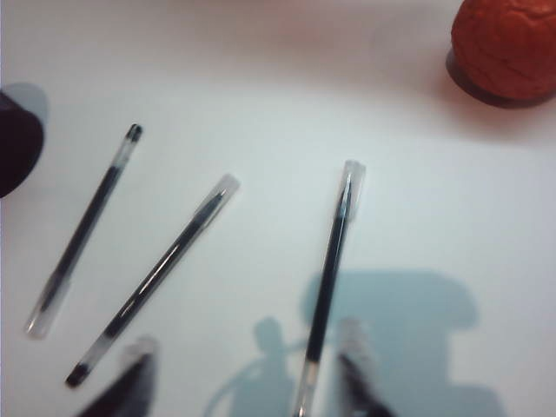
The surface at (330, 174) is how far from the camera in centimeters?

about 24.5 cm

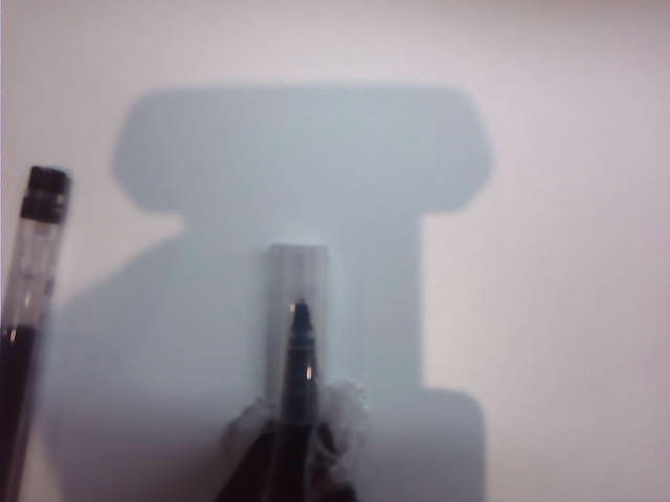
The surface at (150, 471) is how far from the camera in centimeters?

about 10.1 cm

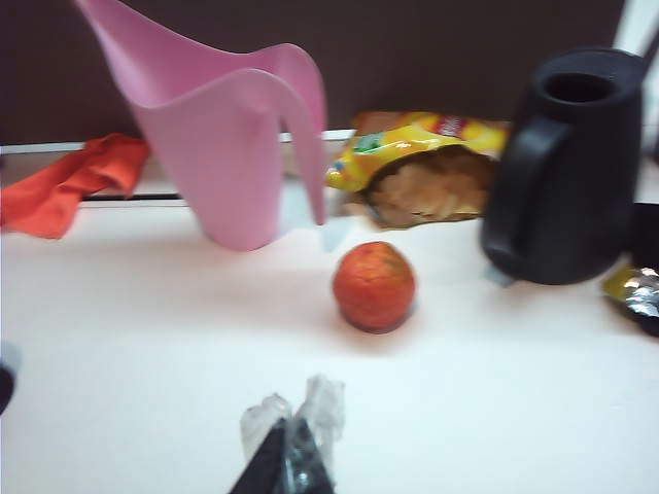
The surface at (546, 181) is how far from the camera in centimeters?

about 36.9 cm

